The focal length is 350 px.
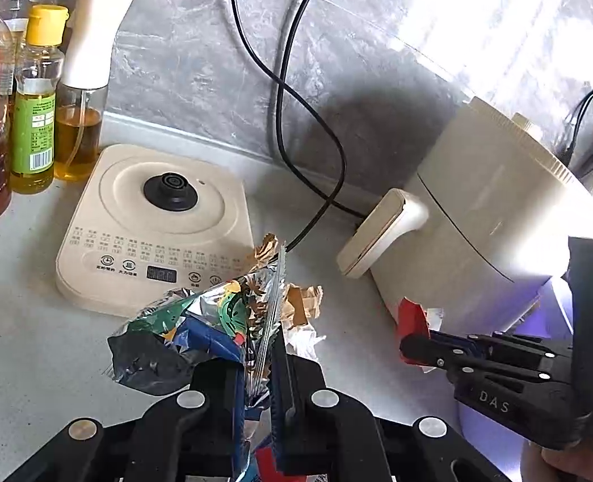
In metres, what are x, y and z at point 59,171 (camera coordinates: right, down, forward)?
(-0.246, -0.075, 0.301)

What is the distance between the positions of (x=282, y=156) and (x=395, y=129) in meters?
0.16

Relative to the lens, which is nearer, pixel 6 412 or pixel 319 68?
pixel 6 412

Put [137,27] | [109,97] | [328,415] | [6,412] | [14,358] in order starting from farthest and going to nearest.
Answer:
[109,97] → [137,27] → [14,358] → [6,412] → [328,415]

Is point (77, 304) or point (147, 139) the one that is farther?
point (147, 139)

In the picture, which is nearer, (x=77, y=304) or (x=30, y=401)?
(x=30, y=401)

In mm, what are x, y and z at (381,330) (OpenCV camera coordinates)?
(95, 98, 370)

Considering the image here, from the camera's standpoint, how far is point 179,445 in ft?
0.20

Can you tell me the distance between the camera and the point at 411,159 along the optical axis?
0.48 m

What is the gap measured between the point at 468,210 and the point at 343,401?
0.29 metres

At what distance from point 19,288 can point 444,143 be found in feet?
1.43

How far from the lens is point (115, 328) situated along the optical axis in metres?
0.23

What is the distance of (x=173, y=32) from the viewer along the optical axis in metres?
0.31

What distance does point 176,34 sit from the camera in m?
0.31

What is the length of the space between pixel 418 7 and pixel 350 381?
1.361 ft

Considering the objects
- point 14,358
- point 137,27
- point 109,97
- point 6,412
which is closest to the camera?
point 6,412

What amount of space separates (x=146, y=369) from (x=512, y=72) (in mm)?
557

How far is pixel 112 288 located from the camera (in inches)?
8.83

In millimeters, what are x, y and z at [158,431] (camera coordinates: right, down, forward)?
(-28, 40, 62)

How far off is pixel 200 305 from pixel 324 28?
351 mm

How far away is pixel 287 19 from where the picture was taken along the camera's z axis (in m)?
0.32

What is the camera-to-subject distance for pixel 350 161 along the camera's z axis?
0.47 meters

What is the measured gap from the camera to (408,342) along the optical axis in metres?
0.24
